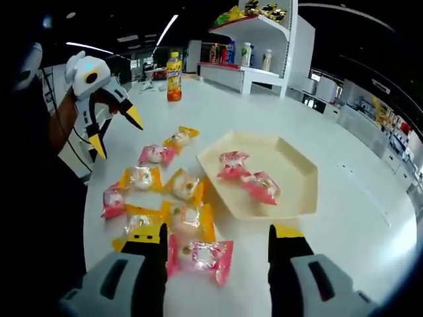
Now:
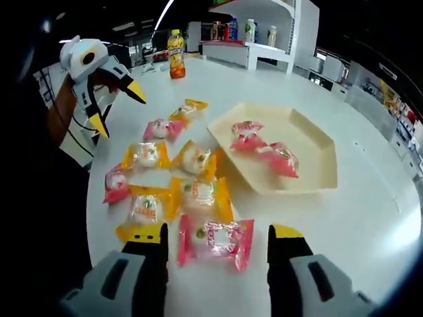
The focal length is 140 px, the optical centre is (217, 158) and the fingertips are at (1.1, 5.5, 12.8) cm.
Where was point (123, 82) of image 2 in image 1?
[123, 107]
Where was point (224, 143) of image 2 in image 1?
[211, 173]
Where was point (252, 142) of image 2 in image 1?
[237, 172]
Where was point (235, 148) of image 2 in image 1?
[221, 176]
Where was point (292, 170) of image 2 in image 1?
[271, 198]
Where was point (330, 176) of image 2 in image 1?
[310, 202]
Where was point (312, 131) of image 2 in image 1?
[296, 158]
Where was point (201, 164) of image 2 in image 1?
[189, 191]
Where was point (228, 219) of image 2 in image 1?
[211, 239]
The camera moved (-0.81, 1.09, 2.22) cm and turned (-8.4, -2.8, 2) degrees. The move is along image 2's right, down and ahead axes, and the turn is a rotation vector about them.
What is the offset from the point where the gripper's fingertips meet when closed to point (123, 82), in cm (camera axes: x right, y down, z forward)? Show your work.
Match in image 1: (123, 107)
Lens distortion: too large to triangulate
Estimated depth ≈ 16.9 cm
Right of the camera ≈ -15.8 cm
Down from the camera ≈ -12.8 cm
From the fingertips = (right, down, depth) − fingertips = (-15.8, -12.8, 16.9) − (1.1, 5.5, 12.8) = (-16.9, -18.3, 4.1) cm
Between the fingers? no
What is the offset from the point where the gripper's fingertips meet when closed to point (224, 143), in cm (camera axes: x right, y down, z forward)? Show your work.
Match in image 1: (211, 173)
Lens distortion: small
Without the rotation = (211, 173) rotated by (8.4, 2.8, -2) degrees = (218, 152)
Shift in y = 152 − 143 = 9 px, too small to triangulate
Estimated depth ≈ 20.0 cm
Right of the camera = (x − centre x) × depth ÷ focal length = (224 − 217) × 20.0 ÷ 140 = 1.0 cm
Down from the camera = (y − centre y) × depth ÷ focal length = (143 − 158) × 20.0 ÷ 140 = -2.1 cm
From the fingertips = (right, down, depth) − fingertips = (1.0, -2.1, 20.0) − (1.1, 5.5, 12.8) = (-0.1, -7.6, 7.2) cm
Between the fingers? no
